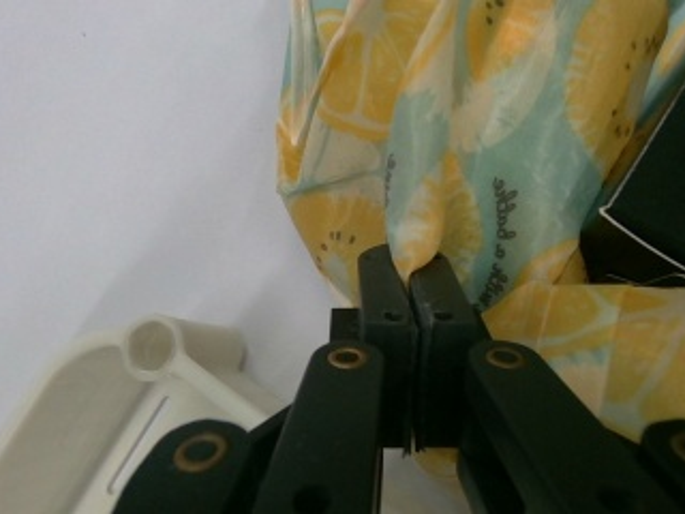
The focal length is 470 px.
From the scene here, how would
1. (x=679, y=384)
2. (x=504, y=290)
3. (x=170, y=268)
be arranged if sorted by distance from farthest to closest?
(x=170, y=268), (x=504, y=290), (x=679, y=384)

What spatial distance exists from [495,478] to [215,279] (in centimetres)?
11.4

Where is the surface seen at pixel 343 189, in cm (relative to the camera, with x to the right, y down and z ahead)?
(0.0, -1.6, 10.9)

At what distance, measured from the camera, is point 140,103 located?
0.180m

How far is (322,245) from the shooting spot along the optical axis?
0.114 meters

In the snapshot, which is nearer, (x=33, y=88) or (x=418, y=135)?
(x=418, y=135)

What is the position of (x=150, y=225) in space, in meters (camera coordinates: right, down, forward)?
(-0.069, -0.011, 0.168)

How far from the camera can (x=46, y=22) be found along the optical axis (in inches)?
7.93

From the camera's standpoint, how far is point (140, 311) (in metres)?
0.161

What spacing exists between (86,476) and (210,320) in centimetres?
6.2

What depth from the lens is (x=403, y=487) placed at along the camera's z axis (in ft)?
0.404

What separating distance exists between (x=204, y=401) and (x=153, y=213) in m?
0.070

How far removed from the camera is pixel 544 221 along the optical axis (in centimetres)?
8.4

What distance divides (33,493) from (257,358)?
7.4cm

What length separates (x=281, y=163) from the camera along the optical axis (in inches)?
4.43

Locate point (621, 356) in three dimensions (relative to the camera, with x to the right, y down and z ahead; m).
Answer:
(0.043, 0.015, 0.070)

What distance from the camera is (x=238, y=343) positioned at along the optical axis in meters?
0.147

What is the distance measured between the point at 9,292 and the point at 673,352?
0.674 feet

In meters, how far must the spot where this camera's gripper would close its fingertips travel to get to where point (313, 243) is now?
0.022

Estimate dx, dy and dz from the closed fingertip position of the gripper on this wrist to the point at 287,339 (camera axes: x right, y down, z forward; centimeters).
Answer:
(-2.9, 1.8, 3.4)

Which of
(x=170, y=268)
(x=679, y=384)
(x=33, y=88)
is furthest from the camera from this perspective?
(x=33, y=88)

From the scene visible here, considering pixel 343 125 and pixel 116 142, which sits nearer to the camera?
pixel 343 125

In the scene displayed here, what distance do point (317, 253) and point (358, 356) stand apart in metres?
0.049

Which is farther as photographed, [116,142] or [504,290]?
[116,142]

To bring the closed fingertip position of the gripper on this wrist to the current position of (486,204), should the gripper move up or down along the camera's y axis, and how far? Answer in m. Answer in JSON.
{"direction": "up", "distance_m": 0.018}

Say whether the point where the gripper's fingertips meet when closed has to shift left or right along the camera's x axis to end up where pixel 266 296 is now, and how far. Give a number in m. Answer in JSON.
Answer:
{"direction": "left", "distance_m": 0.036}

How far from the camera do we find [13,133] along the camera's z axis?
7.58 inches
